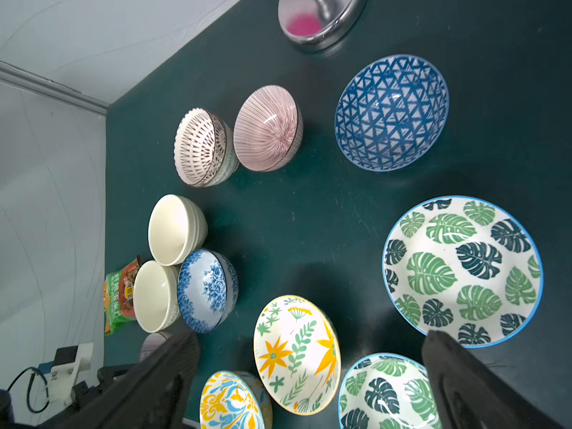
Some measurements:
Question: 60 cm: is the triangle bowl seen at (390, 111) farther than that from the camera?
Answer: No.

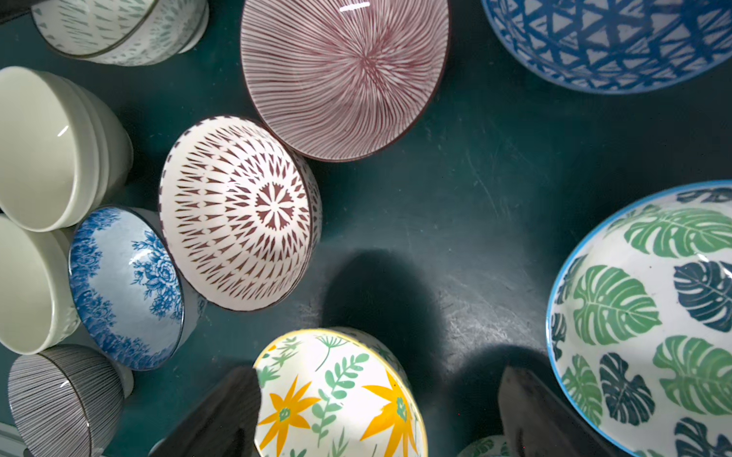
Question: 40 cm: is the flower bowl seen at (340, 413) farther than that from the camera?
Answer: No.

